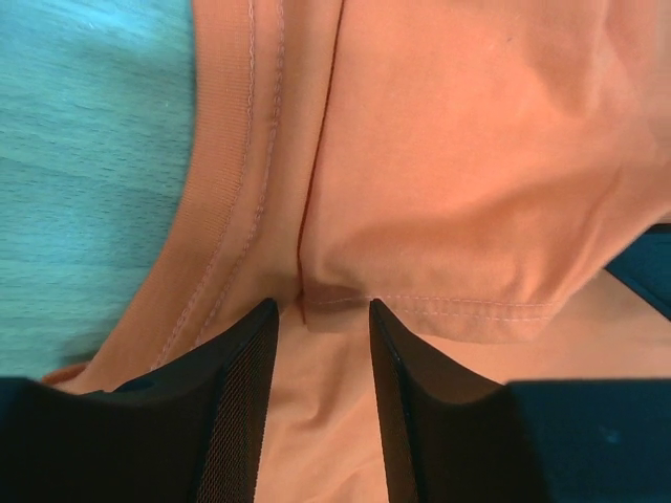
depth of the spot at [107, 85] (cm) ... 11.7
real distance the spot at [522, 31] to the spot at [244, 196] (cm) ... 11.4
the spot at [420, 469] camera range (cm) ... 6.3
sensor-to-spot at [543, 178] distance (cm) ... 16.9
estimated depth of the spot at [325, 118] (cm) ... 13.1
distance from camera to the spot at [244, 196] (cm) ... 13.8
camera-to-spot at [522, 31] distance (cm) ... 14.4
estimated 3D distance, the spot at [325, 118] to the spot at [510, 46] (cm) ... 7.3
